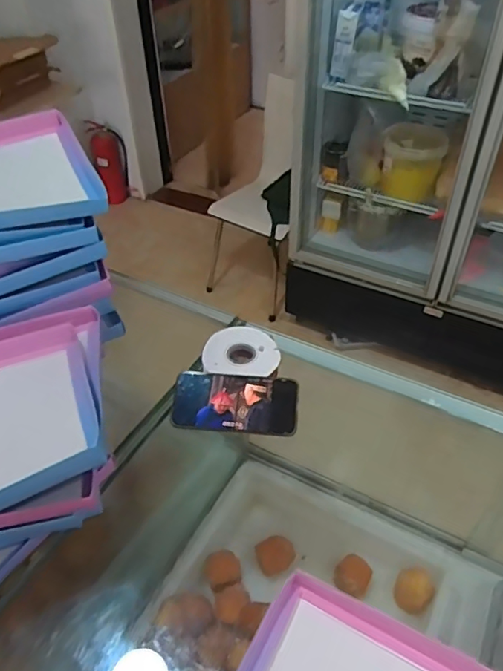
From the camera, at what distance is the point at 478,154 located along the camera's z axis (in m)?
1.48

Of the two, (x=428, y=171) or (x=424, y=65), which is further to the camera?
(x=428, y=171)

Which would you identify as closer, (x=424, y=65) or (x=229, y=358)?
(x=229, y=358)

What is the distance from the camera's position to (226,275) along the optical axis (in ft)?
8.21

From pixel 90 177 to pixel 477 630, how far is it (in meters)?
0.85

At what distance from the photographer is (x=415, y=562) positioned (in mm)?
855

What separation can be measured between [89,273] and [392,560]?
672 mm

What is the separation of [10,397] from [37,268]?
166 millimetres

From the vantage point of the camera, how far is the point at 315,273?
209.7cm

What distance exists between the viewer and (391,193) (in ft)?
6.00

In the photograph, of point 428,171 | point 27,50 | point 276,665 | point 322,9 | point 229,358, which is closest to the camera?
point 276,665

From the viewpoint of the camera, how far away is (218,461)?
3.139 feet

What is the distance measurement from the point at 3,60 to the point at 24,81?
0.11 m

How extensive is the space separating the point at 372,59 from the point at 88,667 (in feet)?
5.57

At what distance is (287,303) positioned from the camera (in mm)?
2268

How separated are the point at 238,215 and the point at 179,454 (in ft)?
5.44

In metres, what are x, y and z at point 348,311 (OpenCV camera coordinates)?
(0.393, -0.097, 2.139)

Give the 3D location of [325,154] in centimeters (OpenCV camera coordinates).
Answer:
(26.3, -64.6, 189.8)

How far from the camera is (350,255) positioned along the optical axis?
2086 mm

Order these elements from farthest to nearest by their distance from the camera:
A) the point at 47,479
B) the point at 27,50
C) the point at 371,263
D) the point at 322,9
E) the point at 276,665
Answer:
the point at 27,50 > the point at 371,263 > the point at 322,9 > the point at 276,665 > the point at 47,479

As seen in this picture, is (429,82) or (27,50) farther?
(27,50)

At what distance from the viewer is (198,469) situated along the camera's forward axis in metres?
0.93

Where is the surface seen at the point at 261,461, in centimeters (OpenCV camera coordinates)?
(2.1, 25.2, 105.6)
